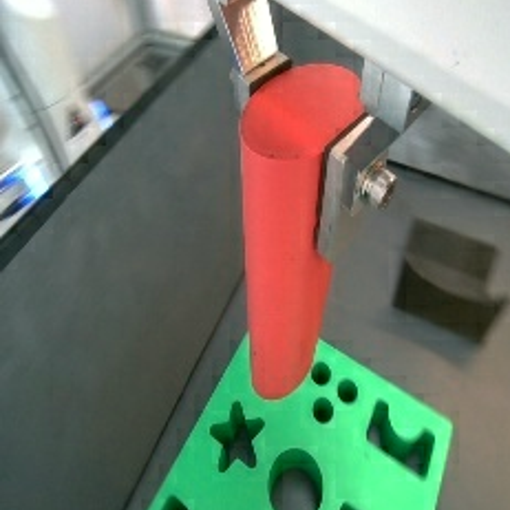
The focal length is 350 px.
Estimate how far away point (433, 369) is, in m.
0.43
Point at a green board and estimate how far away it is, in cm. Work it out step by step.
Pixel: (372, 458)
Opposite edges: (186, 444), (449, 444)
Size in the image = 449 - 186 = 263 px
Physical size ≈ 26.3 cm
Depth = focal length × physical size / size in the image = 350 × 26.3 / 263 = 35.0 cm
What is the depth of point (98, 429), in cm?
35.9
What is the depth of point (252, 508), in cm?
32.0
